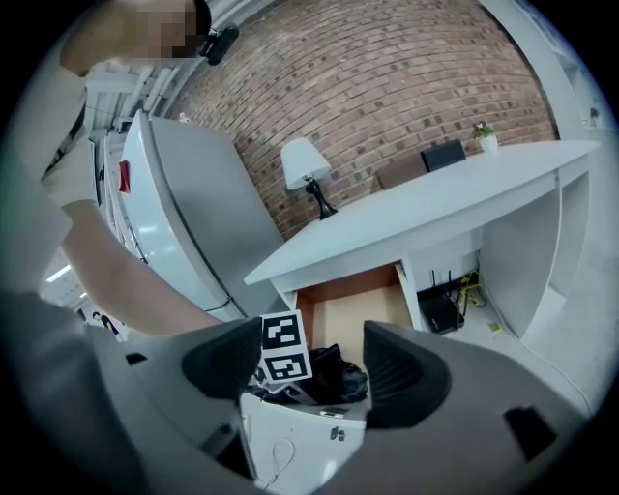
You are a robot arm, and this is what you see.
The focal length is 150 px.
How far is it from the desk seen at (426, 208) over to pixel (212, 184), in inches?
Roughly 28 inches.
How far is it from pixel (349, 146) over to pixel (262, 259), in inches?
Roughly 28 inches.
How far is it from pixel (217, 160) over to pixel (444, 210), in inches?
Roughly 34 inches.
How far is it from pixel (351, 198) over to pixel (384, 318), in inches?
Roughly 24 inches.
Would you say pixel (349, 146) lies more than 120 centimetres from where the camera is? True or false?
False.
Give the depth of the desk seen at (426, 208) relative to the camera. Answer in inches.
I'd estimate 8 inches.
